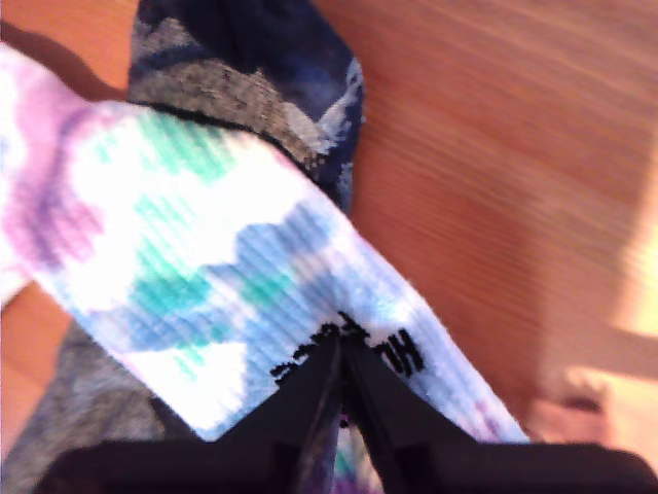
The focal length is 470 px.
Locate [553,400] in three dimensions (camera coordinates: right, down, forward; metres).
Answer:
(0.056, 0.040, 0.121)

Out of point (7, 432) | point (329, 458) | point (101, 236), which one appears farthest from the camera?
point (7, 432)

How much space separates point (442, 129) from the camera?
0.367 feet

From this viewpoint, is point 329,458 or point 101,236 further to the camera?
point 101,236

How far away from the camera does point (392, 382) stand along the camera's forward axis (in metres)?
0.099

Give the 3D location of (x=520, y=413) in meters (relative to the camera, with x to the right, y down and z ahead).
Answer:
(0.049, 0.044, 0.124)

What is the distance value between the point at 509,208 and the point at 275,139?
60mm

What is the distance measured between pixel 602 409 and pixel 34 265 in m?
0.154

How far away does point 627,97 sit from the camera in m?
0.100

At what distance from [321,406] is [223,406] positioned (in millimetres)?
51

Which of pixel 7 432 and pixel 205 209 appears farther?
pixel 7 432

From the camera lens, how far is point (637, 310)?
0.361ft

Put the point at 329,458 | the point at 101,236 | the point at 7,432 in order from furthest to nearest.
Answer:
the point at 7,432
the point at 101,236
the point at 329,458

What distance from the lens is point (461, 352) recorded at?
11.7cm

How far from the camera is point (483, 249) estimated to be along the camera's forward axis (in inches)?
4.57

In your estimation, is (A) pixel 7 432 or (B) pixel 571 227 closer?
(B) pixel 571 227

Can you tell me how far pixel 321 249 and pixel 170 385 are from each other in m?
0.059

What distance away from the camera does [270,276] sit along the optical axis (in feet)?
0.394

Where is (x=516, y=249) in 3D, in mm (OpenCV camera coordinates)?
(44, 1, 114)

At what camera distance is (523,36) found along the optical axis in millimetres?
103

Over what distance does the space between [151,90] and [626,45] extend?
0.111m

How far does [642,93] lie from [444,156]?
42mm

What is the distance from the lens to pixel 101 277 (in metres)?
0.127
